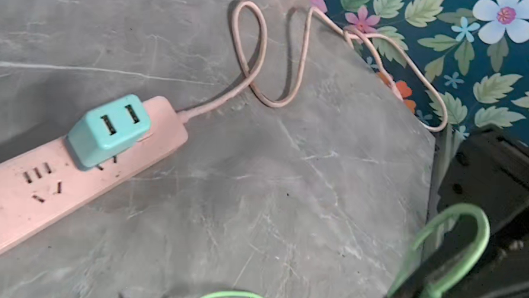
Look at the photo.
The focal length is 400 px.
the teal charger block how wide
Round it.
3 cm.
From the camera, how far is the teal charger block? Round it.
25 cm.
